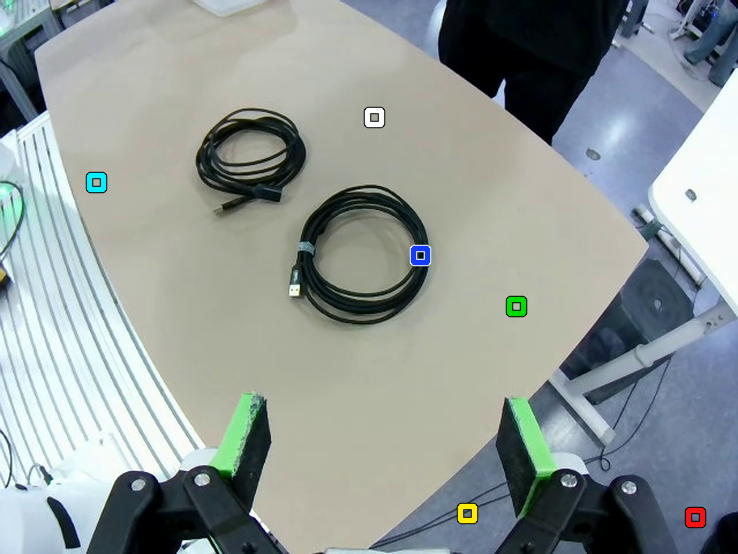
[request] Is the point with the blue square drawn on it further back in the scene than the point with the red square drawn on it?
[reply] No.
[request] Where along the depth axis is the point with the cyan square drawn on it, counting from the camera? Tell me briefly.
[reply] About 49.0 cm from the camera.
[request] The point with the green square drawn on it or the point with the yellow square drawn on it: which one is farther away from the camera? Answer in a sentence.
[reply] The point with the yellow square drawn on it, I'd say.
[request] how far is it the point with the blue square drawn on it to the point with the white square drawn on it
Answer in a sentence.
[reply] The distance is about 24.0 cm.
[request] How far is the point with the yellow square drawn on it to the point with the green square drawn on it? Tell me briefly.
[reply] Straight line: 98.5 cm.
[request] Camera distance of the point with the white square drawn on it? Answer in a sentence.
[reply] Its depth is about 56.1 cm.
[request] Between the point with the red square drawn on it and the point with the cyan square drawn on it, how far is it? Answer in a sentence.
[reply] I'd say 210.5 cm.
